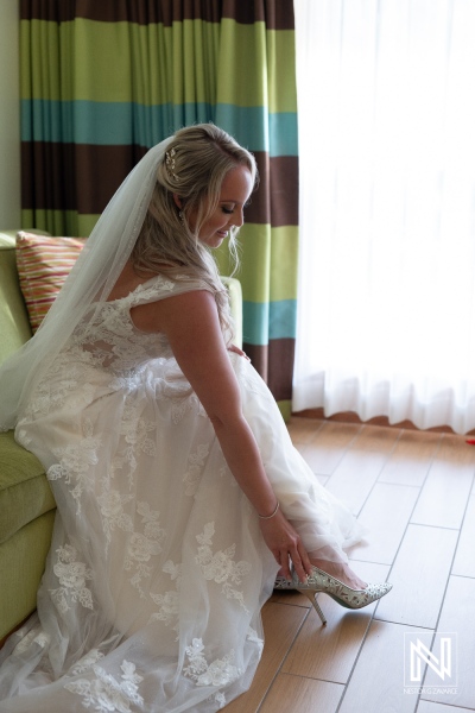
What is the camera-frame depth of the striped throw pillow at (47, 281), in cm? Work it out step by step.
Edge pixels: (33, 233), (33, 333)
Real size parallel to the image plane ≈ 32.5 cm
Size in pixels = 333 - 233 = 100 px
Focal length ≈ 850 px
Distance from the camera = focal length · real size / size in pixels = 850 · 32.5 / 100 = 276.2 cm
